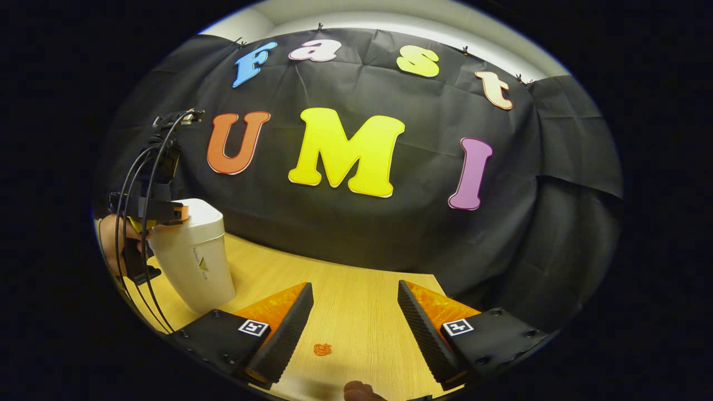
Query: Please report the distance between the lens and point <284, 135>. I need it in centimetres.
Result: Approximately 55.2 centimetres.
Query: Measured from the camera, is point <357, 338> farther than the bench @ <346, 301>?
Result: No.
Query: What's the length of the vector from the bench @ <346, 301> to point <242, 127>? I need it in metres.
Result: Approximately 0.838 metres.
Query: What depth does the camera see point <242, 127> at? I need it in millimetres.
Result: Approximately 561 millimetres.
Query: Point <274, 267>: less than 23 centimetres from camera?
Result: No.
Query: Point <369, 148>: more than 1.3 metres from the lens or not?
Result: No.
